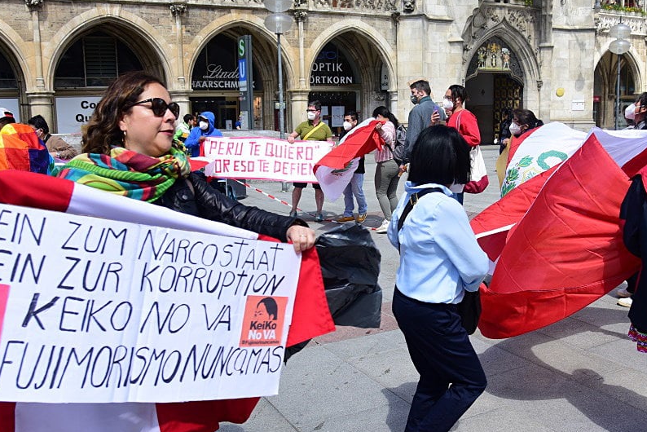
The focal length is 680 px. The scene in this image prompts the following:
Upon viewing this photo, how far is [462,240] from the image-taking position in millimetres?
3218

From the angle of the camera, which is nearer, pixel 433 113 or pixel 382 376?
pixel 382 376

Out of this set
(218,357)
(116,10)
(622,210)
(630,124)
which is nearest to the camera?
(218,357)

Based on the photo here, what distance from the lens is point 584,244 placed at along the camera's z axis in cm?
412

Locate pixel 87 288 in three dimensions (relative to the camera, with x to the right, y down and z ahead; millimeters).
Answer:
(-848, 260, 2494)

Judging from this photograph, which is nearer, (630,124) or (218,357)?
(218,357)

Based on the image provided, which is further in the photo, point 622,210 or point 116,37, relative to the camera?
point 116,37

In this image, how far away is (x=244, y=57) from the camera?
61.9 ft

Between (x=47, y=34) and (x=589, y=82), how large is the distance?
23.6 metres

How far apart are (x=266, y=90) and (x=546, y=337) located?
24605mm

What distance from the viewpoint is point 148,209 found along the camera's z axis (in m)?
2.62

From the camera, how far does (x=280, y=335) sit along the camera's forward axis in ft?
9.58

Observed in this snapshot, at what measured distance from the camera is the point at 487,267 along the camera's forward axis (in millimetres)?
3285

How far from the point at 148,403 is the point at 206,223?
0.73m

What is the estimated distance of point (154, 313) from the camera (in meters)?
2.64

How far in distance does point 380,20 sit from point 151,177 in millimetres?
26944

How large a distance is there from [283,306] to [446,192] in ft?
3.31

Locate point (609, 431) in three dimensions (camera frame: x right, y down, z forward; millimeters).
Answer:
(1725, 1298, 4056)

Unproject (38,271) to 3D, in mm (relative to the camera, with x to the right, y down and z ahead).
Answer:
(-979, 190, 2392)

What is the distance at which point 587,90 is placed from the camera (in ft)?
105

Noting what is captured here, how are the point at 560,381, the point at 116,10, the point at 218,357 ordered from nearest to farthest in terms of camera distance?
the point at 218,357 < the point at 560,381 < the point at 116,10

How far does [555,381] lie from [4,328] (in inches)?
150

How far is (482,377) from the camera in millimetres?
3394
